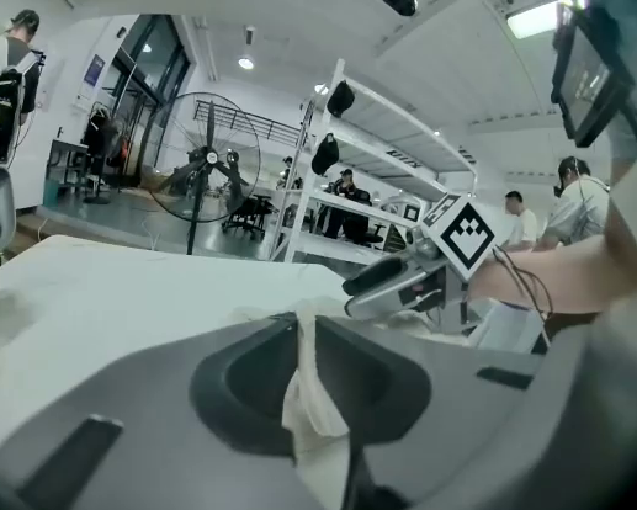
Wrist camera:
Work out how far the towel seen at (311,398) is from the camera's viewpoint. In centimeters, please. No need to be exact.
About 16 centimeters.

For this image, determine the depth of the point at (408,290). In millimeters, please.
It's about 197 millimeters away.

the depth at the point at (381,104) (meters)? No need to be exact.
It's roughly 1.09 meters from the lens.

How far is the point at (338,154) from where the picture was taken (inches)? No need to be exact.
Its depth is about 40 inches.

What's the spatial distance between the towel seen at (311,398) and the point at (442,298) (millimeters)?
175 millimeters

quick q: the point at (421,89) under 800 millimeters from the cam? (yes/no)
no

